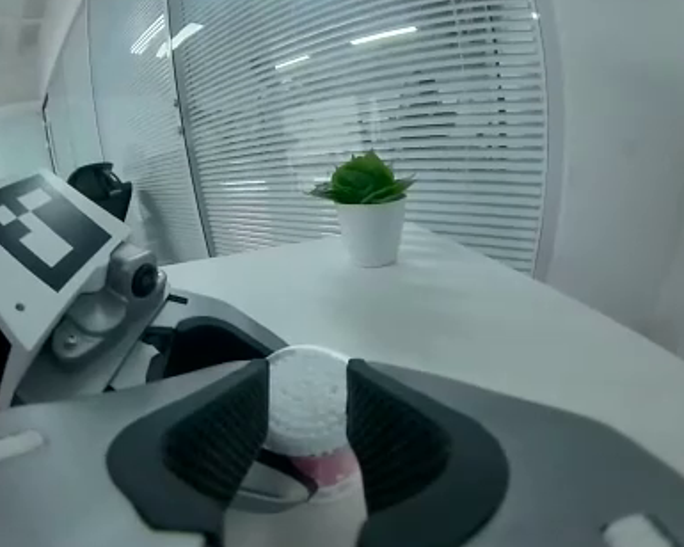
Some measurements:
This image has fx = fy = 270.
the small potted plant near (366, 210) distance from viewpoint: 35 centimetres
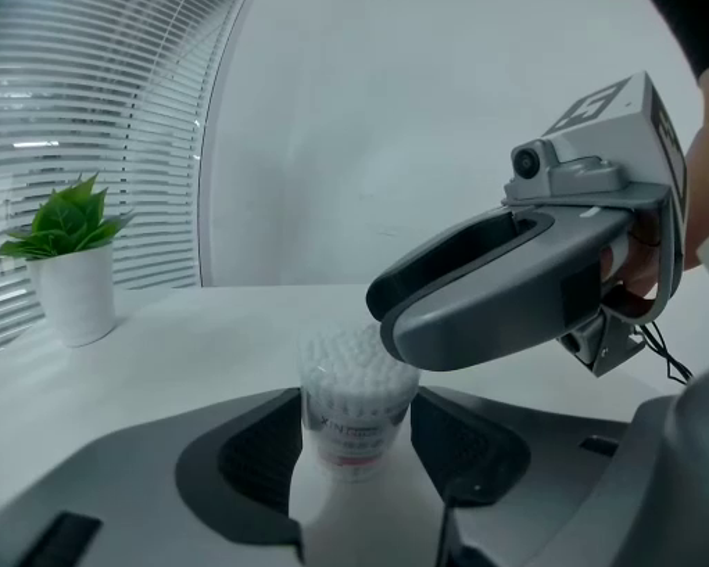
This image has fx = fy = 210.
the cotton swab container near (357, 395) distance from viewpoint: 7 centimetres
